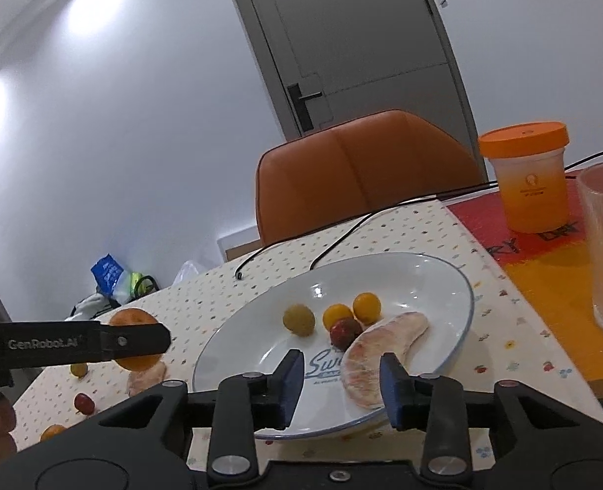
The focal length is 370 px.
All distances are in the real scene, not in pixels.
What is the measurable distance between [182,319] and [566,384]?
1.458 feet

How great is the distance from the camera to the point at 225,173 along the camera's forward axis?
1.812 metres

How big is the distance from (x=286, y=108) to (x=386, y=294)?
60.87 inches

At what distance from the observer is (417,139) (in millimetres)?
740

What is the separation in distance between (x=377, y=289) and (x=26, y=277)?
110.61 inches

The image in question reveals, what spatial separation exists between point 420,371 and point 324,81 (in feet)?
5.398

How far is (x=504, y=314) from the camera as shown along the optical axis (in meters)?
0.234

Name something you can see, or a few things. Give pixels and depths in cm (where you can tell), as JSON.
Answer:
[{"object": "orange-lidded jar", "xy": [527, 177], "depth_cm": 31.6}, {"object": "plate", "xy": [458, 311]}, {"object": "peeled pomelo segment", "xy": [382, 345]}, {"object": "green-yellow round fruit", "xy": [299, 319], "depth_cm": 30.5}]

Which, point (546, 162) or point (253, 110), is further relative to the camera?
point (253, 110)

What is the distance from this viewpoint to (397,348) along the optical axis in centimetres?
22.8

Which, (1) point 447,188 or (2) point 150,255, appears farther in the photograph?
(2) point 150,255

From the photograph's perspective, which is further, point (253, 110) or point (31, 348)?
point (253, 110)

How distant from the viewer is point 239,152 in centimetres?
177.0

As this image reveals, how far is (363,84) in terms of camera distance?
1602 millimetres

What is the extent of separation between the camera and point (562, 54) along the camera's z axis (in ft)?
2.278

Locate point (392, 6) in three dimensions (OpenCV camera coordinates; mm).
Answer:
(397, -1152, 1457)

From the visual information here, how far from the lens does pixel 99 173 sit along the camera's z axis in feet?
6.139

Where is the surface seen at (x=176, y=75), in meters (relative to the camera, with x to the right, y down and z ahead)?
(-0.651, -0.863, 1.668)
